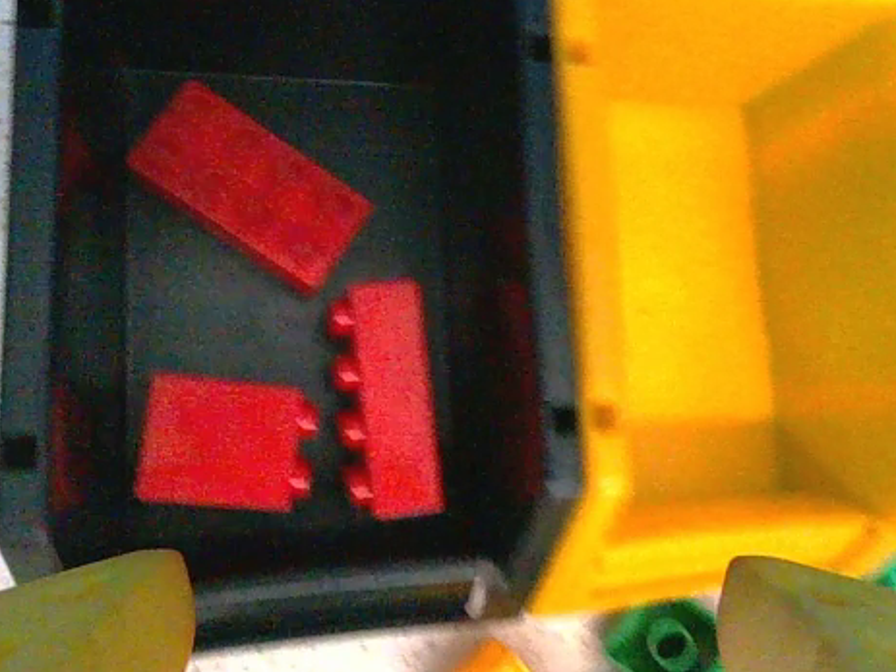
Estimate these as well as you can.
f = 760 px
Tell me if the black bin at x=376, y=33 is on the right or left side of the gripper as shown in the photo.
=> left
For a robot that picked up the black bin at x=376, y=33, which way would it carry it to reach the yellow bin at x=788, y=401, left or right in the frame?
=> right
As seen from the wrist camera, should the red lego at x=242, y=183 be pushed left or right so that it lines up with the gripper?
=> right
Which way does the red lego at x=242, y=183 have to go in the picture to reach the yellow bin at x=788, y=401? Up or down?
=> down
When the yellow bin at x=788, y=401 is moved to the black bin at x=376, y=33, is the motion up or down in the image?
=> up
